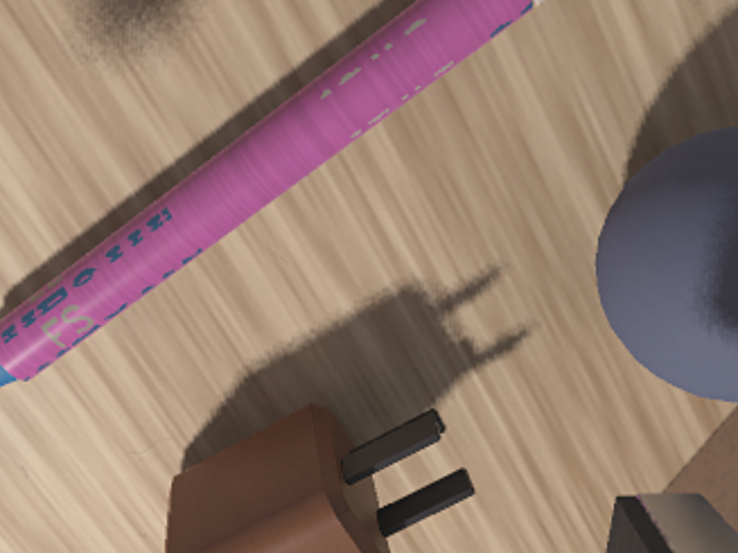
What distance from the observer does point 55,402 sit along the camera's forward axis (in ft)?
0.610

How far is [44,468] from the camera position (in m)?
0.191

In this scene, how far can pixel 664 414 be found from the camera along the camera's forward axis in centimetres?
20.4

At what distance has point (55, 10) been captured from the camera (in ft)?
0.520

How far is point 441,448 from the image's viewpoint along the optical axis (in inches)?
7.90

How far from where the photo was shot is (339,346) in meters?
0.189

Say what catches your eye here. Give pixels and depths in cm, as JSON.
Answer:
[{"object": "charger", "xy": [292, 524], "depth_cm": 16.3}, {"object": "marker", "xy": [292, 141], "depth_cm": 16.0}]
